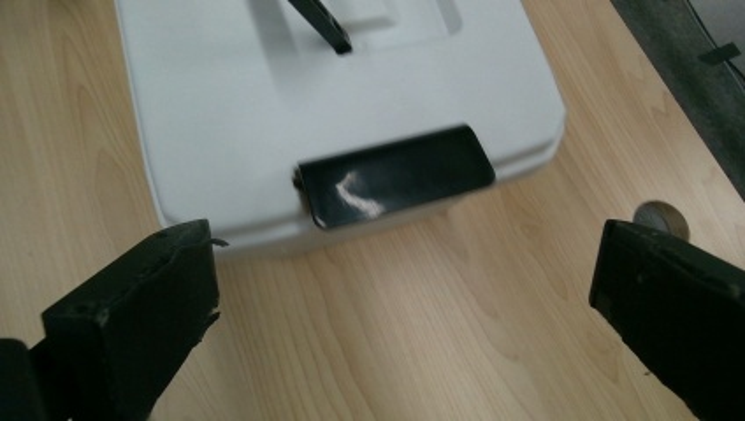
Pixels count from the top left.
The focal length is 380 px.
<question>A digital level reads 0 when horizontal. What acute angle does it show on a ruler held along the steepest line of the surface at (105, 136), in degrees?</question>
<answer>Approx. 0°</answer>
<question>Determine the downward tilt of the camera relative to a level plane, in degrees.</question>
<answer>Approx. 75°</answer>
